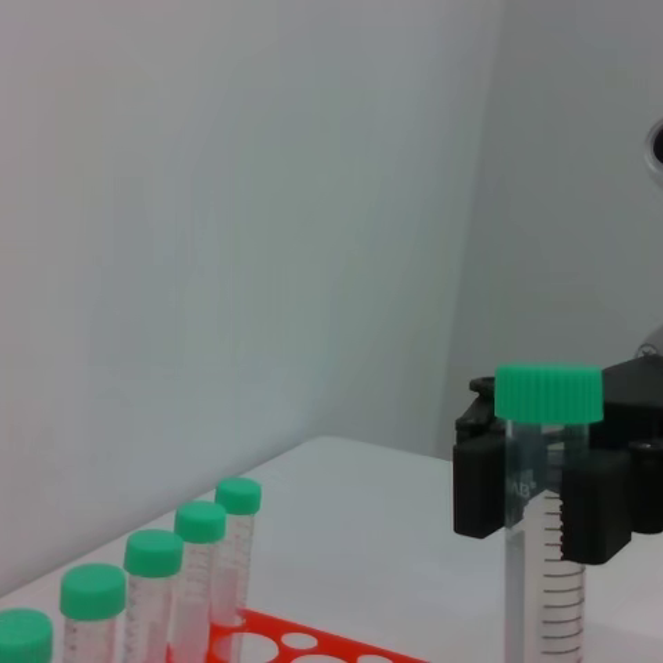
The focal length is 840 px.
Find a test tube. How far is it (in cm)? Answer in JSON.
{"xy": [83, 607], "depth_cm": 28.1}
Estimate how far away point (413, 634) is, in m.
0.51
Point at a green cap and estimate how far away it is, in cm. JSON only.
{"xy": [13, 636], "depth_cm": 25.8}
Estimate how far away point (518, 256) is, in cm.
110.4
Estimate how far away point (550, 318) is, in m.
1.09
